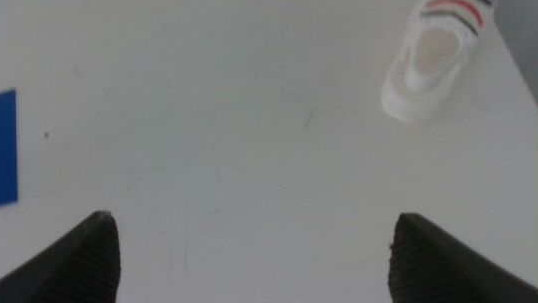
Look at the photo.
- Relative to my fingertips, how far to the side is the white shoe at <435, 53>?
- right 12.8 centimetres
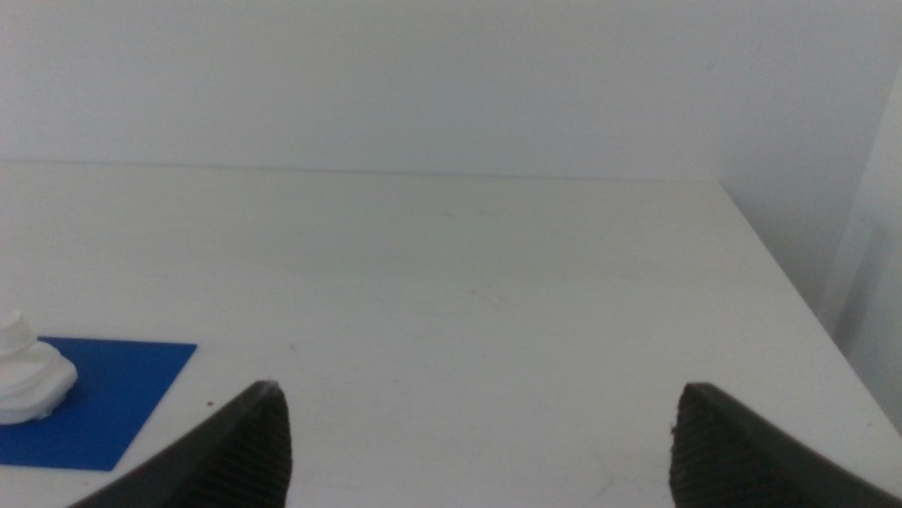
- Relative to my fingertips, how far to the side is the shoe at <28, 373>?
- left 22.4 centimetres
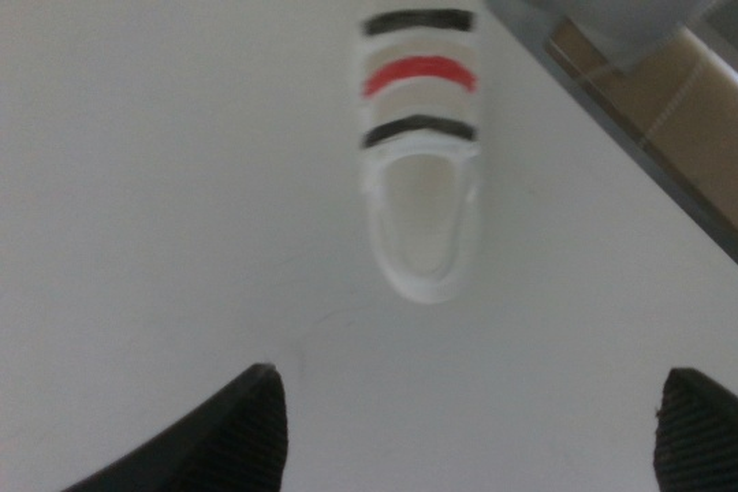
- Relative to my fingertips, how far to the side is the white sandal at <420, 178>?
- left 1.2 centimetres
